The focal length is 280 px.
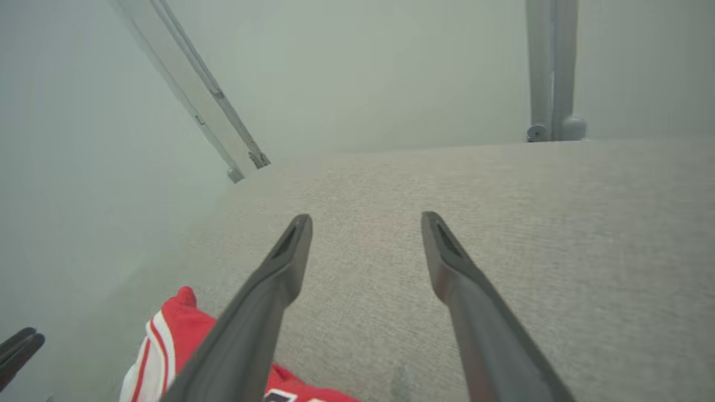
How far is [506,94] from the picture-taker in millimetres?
539

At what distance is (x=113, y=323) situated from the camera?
0.339 m

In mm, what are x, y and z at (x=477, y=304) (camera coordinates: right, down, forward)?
(32, 27, 70)

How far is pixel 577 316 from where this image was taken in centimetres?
15.7

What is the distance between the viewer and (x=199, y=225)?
0.471 meters

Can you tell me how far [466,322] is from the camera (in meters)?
0.069

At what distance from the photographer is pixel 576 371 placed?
137mm

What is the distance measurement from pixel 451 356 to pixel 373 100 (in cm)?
63.0

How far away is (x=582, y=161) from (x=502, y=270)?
6.31 inches

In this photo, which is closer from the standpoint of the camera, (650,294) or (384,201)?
(650,294)

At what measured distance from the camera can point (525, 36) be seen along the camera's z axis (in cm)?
46.8

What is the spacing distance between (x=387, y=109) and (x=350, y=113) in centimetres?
11.2

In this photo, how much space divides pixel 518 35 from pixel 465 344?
0.579m

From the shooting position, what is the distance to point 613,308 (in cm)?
15.3

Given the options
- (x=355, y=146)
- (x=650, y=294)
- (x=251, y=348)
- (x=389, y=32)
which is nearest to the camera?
(x=251, y=348)

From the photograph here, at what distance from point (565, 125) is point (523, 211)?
1.367ft

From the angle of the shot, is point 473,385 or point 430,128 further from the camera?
point 430,128

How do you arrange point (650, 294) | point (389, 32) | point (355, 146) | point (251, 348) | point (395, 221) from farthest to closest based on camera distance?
point (355, 146)
point (389, 32)
point (395, 221)
point (650, 294)
point (251, 348)

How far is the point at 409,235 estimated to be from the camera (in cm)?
26.3

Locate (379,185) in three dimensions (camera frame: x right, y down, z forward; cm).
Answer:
(3.3, -1.8, 36.1)

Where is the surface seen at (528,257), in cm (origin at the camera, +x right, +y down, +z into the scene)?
(12.8, 4.3, 20.0)

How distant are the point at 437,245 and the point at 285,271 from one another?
4.8cm

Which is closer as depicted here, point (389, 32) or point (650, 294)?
point (650, 294)
